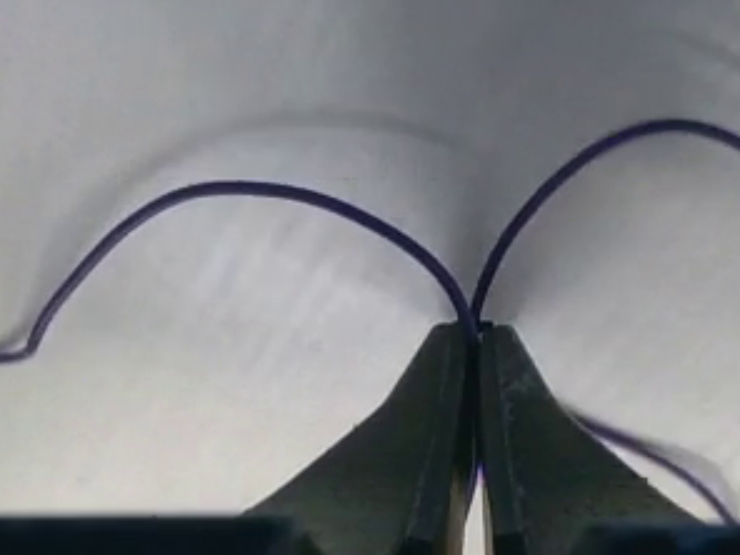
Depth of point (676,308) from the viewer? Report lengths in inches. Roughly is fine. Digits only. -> 6
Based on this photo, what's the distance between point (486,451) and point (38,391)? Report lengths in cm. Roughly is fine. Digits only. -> 10
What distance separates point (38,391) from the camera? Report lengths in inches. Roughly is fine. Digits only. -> 7
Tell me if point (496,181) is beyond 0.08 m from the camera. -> yes
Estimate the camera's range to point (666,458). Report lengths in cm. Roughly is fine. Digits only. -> 17
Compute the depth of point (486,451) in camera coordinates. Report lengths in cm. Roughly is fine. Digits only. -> 10
